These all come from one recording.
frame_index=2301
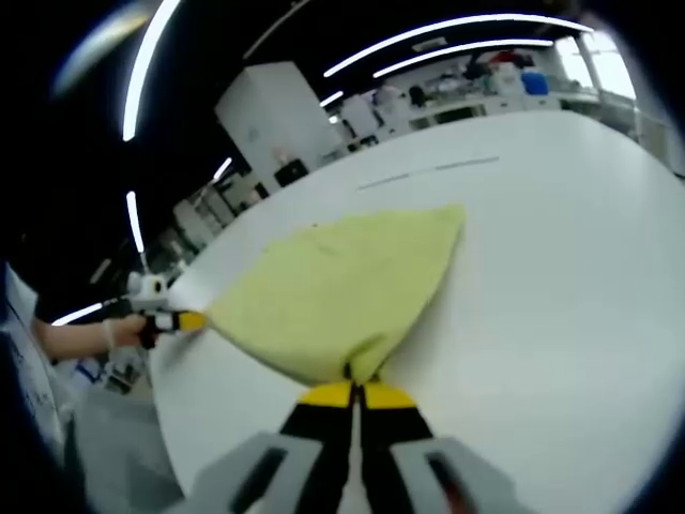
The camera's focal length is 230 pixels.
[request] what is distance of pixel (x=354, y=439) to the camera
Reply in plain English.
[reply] The camera is separated from pixel (x=354, y=439) by 10.2cm.
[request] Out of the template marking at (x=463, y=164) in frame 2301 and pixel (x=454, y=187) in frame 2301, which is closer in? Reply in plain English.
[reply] Checking the template marking at (x=463, y=164) in frame 2301 against pixel (x=454, y=187) in frame 2301, the one with less depth is pixel (x=454, y=187) in frame 2301.
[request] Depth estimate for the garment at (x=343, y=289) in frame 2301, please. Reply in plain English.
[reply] Along the camera's viewing axis, the garment at (x=343, y=289) in frame 2301 is 18.9cm out.
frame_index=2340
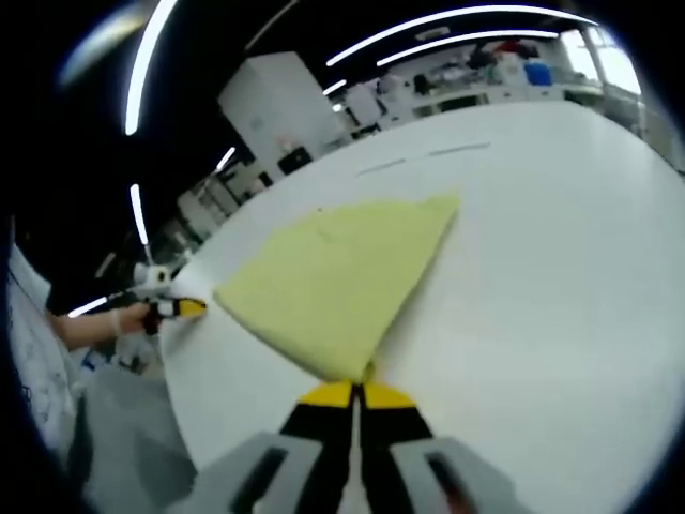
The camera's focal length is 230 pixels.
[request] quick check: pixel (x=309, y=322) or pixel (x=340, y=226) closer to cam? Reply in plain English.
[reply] Between pixel (x=309, y=322) and pixel (x=340, y=226), the one closer to the camera is pixel (x=309, y=322).
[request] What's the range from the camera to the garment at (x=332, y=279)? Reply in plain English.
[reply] From the look of it, the garment at (x=332, y=279) is 20.6cm from the camera.
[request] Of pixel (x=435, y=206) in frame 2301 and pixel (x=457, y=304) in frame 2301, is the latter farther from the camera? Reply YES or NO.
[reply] NO
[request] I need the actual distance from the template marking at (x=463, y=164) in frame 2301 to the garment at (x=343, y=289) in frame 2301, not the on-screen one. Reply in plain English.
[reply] The distance from the template marking at (x=463, y=164) in frame 2301 to the garment at (x=343, y=289) in frame 2301 is 31.2cm.
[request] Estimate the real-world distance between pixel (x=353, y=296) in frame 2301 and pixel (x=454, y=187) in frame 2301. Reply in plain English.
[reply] The estimated distance from pixel (x=454, y=187) in frame 2301 to pixel (x=353, y=296) in frame 2301 is 21.8cm.
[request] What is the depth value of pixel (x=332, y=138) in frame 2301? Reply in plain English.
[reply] The range from the camera to pixel (x=332, y=138) in frame 2301 is 228.6cm.
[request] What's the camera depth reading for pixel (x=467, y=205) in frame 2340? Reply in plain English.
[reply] The depth of pixel (x=467, y=205) in frame 2340 is 20.3cm.
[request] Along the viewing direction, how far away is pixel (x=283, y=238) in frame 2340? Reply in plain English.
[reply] The distance from the camera to pixel (x=283, y=238) in frame 2340 is 37.5cm.
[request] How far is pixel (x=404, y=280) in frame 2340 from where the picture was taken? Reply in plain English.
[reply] Pixel (x=404, y=280) in frame 2340 has a depth from the camera of 15.9cm.
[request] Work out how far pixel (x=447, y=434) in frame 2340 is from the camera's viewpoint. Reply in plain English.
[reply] Relative to the camera, pixel (x=447, y=434) in frame 2340 sits at a depth of 8.3cm.
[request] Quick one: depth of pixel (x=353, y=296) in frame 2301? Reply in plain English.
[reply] Seen from the camera, pixel (x=353, y=296) in frame 2301 lies at a depth of 17.4cm.
